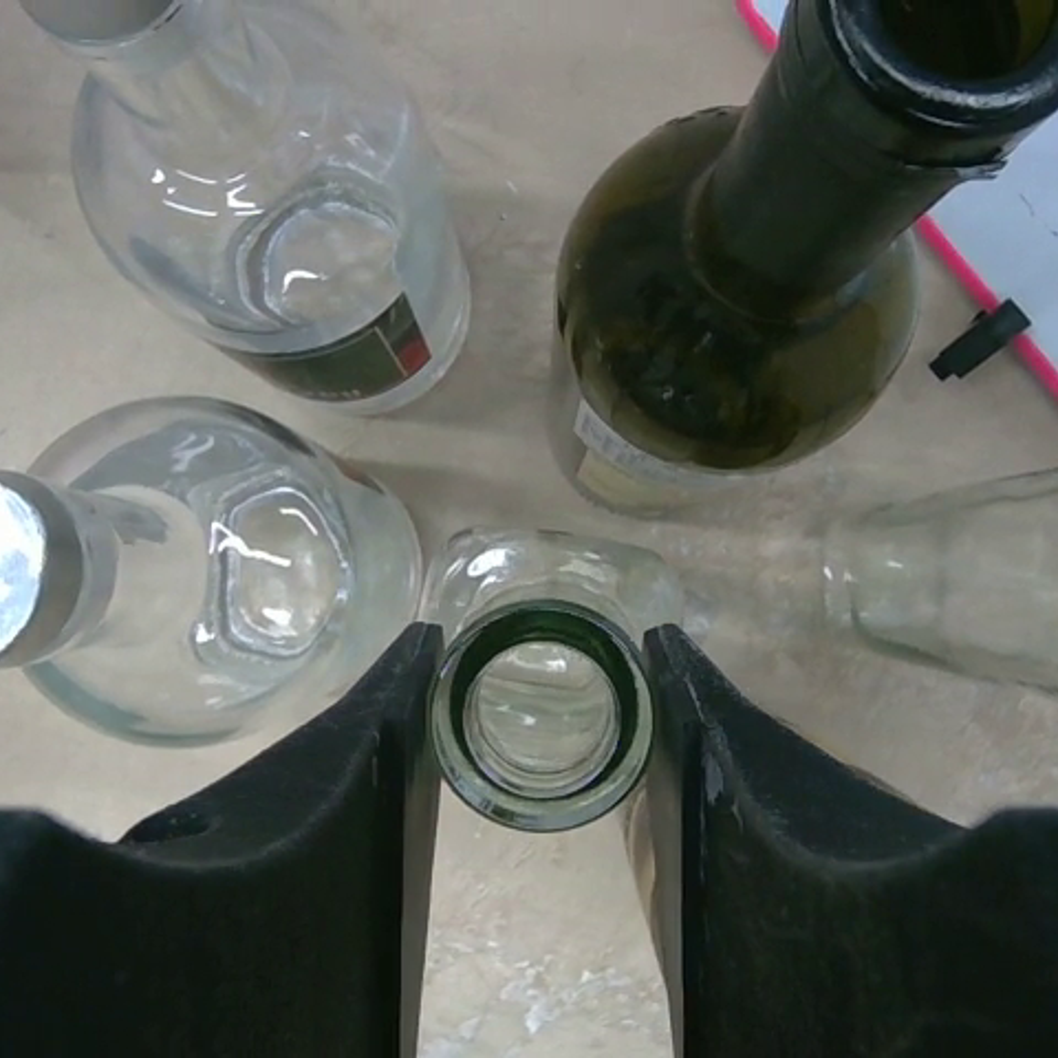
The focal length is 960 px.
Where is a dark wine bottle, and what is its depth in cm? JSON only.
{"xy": [735, 270], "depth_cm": 15.0}
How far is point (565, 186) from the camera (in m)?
0.384
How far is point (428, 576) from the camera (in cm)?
37.8
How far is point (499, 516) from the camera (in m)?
0.381
